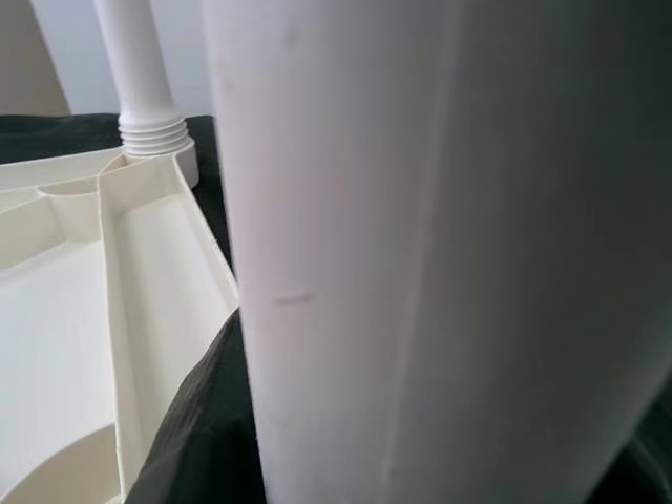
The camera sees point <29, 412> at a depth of 187 millimeters.
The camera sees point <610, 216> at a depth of 47 millimeters.
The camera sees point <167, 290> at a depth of 259 millimeters.
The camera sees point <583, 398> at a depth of 59 millimeters.
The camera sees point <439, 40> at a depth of 40 millimeters.
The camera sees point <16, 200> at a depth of 320 millimeters.
